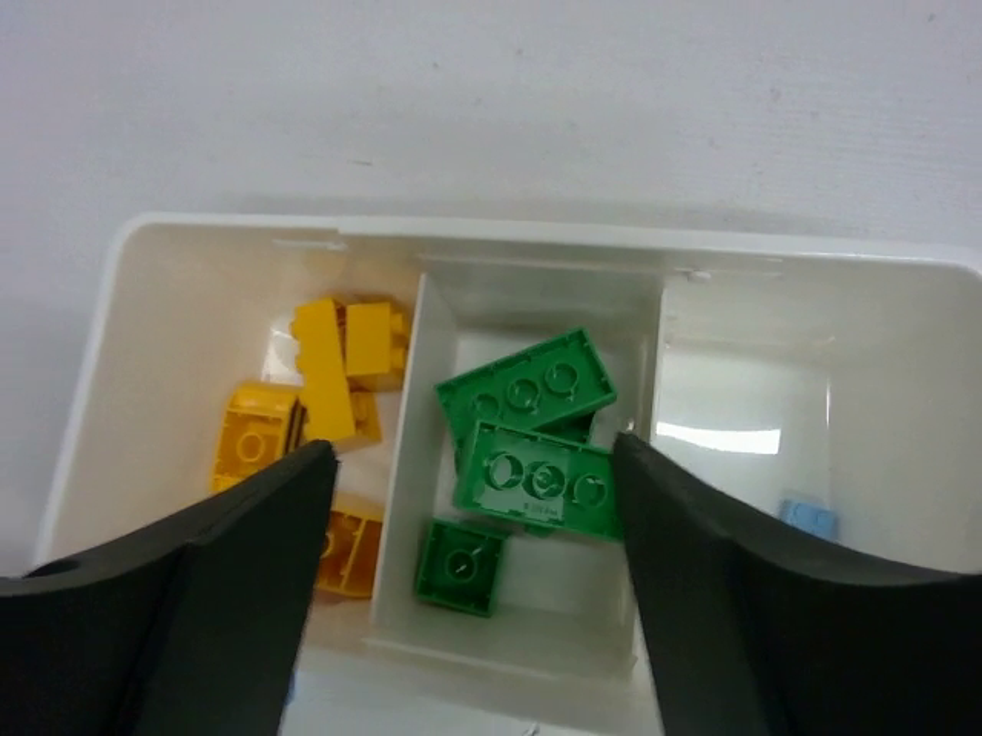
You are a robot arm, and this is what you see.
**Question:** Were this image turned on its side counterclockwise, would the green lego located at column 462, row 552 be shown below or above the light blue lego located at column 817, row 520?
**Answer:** Below.

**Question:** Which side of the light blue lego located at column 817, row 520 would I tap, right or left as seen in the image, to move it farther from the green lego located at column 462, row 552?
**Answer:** Left.

